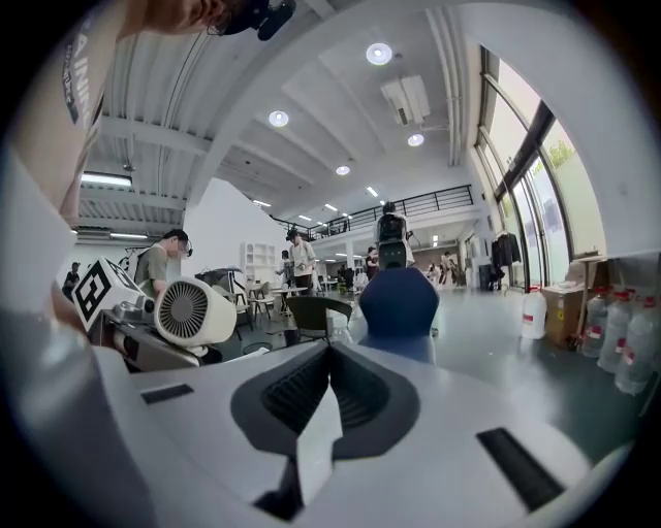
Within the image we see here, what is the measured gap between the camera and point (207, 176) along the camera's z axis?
1746 mm

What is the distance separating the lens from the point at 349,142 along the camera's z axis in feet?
17.51

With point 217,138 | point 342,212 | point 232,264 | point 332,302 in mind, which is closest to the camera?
point 332,302

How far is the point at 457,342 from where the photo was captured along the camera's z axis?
133.8 centimetres

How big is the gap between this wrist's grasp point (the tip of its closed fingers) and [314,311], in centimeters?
101.0

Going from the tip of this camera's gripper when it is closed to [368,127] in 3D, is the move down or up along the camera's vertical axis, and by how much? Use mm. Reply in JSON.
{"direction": "up", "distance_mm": 5159}

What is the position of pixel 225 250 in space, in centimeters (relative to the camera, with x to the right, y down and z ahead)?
(-264.1, -38.1, 339.1)

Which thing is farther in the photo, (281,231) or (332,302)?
(281,231)

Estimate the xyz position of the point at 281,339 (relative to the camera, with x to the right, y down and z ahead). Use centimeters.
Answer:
(-71.2, 103.7, 198.6)

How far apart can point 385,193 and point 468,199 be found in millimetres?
3390

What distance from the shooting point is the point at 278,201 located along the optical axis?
29.153 ft

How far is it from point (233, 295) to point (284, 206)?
25.792 ft

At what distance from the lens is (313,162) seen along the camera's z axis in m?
6.38

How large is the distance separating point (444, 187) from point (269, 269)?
7.08 m

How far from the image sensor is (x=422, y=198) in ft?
18.12

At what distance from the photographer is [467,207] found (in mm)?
4286

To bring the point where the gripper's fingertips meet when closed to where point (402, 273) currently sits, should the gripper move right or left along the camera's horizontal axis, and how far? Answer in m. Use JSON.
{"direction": "right", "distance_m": 0.435}

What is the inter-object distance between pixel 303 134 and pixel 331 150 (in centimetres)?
138.6

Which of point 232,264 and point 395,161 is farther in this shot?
point 395,161

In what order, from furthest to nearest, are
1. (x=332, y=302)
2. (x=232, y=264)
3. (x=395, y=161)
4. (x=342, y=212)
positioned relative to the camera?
1. (x=342, y=212)
2. (x=395, y=161)
3. (x=232, y=264)
4. (x=332, y=302)

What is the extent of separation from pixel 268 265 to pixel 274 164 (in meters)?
4.85

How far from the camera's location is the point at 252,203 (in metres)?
4.25

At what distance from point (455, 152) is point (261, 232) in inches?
282.14

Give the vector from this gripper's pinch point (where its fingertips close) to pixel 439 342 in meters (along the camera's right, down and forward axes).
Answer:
(1.213, 0.823, 1.340)

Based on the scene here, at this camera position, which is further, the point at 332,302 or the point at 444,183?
the point at 444,183

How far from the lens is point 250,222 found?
4.13 meters

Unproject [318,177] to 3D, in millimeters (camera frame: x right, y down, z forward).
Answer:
(-732, -4590, 7475)
